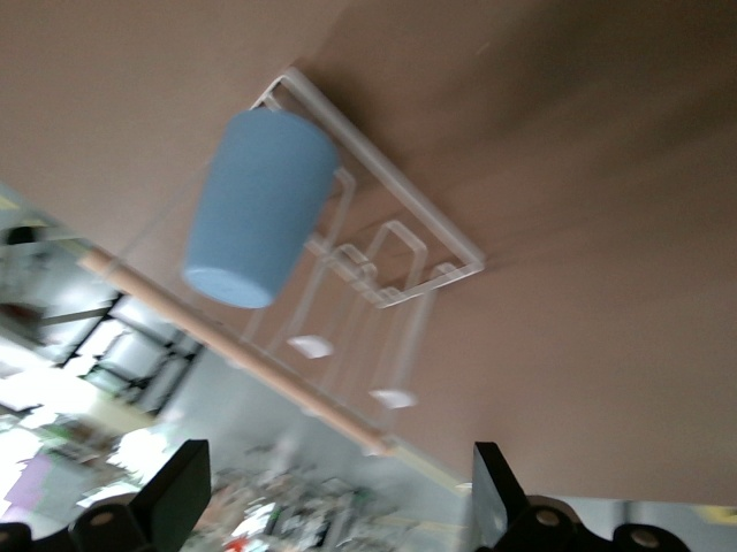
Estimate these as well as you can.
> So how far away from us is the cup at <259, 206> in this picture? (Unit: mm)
Looks like 246 mm.
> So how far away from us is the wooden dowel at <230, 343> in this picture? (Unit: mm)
Looks like 289 mm.
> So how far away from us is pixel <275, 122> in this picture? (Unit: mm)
Looks like 255 mm.
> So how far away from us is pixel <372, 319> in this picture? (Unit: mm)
Looks like 522 mm.
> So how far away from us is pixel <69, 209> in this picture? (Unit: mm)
Looks like 559 mm.
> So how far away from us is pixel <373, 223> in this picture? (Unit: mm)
Looks like 403 mm.
